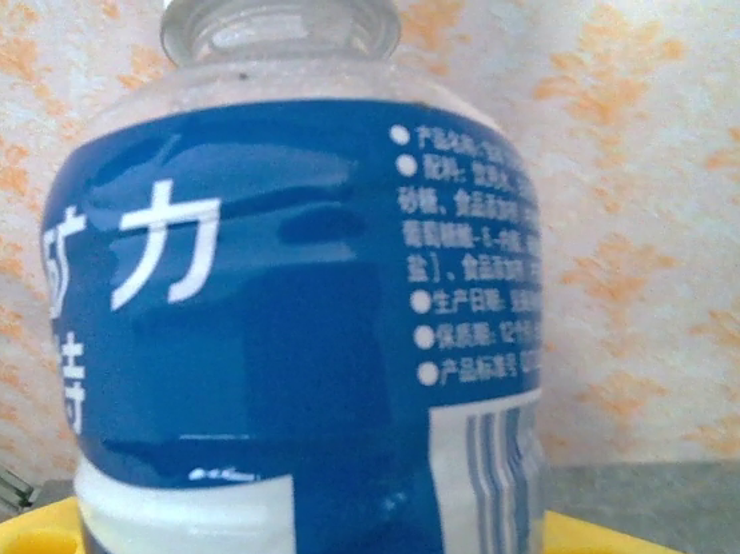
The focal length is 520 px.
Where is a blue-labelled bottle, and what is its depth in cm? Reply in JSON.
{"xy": [290, 239], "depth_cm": 5.4}
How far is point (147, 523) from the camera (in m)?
0.056
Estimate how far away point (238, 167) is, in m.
0.054
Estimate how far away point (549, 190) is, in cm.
28.4
